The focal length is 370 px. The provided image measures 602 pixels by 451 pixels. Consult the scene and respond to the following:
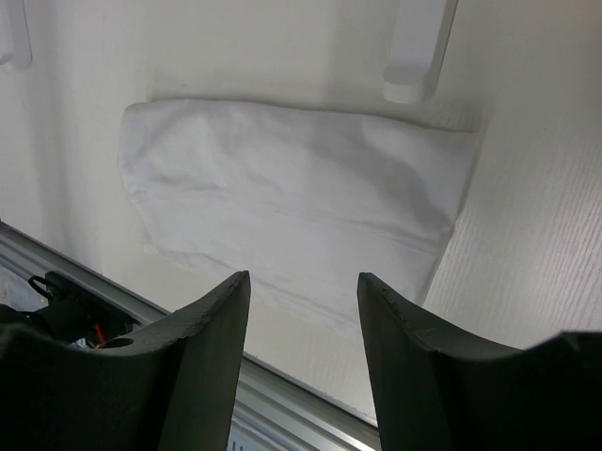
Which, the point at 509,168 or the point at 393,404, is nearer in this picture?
the point at 393,404

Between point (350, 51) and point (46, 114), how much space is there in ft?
1.41

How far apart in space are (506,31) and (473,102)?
0.04 m

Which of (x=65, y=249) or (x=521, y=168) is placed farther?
(x=65, y=249)

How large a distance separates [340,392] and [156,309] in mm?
253

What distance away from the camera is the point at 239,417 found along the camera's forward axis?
0.42m

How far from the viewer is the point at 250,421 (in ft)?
1.35

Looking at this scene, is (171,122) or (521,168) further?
(171,122)

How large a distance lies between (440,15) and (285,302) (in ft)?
0.83

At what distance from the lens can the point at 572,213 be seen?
0.21 m

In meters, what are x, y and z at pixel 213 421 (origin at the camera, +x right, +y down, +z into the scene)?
(-0.024, 0.050, 0.094)

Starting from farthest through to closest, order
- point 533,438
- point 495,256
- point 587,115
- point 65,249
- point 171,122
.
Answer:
point 65,249 → point 171,122 → point 495,256 → point 587,115 → point 533,438

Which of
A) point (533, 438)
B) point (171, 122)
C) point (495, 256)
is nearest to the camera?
point (533, 438)

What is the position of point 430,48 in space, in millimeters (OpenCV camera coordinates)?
(74, -106, 215)

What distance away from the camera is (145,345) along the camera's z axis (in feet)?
0.23

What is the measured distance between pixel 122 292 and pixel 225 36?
354 mm

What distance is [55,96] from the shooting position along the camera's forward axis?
1.498 feet

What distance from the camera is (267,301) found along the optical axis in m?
0.35

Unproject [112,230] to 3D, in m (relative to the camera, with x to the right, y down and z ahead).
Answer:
(-0.244, 0.003, 0.462)

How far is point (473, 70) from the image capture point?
22.3cm

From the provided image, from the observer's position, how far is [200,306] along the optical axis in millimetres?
99

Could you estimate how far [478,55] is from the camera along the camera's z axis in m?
0.22

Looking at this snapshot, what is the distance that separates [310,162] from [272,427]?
0.30 metres
